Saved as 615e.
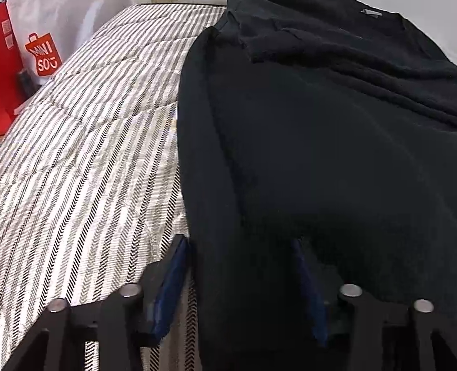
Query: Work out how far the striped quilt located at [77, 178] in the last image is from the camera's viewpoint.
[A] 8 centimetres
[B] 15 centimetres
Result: B
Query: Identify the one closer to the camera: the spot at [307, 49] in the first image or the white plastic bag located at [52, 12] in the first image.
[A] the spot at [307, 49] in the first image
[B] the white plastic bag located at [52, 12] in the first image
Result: A
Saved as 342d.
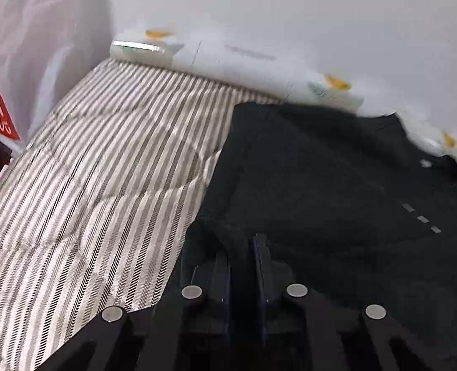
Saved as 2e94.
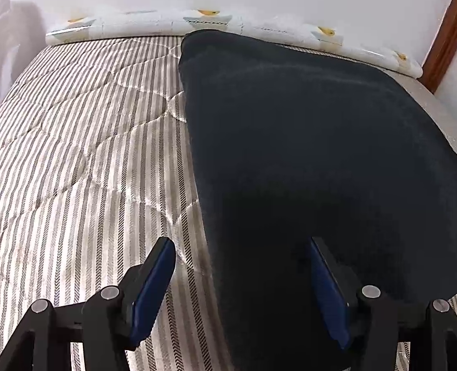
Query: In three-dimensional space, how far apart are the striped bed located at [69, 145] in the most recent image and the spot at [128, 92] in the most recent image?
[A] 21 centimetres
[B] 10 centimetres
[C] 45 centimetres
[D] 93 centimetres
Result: B
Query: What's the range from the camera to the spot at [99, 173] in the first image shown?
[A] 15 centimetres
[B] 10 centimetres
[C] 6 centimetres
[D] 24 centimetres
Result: A
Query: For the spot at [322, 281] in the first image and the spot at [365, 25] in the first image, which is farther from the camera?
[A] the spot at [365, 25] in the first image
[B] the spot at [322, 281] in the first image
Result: A
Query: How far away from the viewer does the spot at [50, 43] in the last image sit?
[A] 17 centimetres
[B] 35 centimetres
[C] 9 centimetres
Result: B
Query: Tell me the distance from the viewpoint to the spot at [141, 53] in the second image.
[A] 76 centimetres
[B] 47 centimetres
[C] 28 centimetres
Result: C
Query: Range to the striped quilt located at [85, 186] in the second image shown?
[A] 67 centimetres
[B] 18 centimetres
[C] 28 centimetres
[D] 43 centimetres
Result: B
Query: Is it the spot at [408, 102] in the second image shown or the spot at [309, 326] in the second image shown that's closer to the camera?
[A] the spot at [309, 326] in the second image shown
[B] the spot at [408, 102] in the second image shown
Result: A
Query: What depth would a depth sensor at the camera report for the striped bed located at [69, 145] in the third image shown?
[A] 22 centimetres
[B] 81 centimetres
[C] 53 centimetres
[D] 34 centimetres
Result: A
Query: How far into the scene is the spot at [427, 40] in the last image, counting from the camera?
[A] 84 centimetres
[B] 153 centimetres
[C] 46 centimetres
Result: C
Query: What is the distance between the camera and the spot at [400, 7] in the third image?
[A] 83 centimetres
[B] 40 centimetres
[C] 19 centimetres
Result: B
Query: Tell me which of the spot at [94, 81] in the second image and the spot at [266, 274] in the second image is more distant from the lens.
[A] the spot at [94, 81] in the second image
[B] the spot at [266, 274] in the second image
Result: A
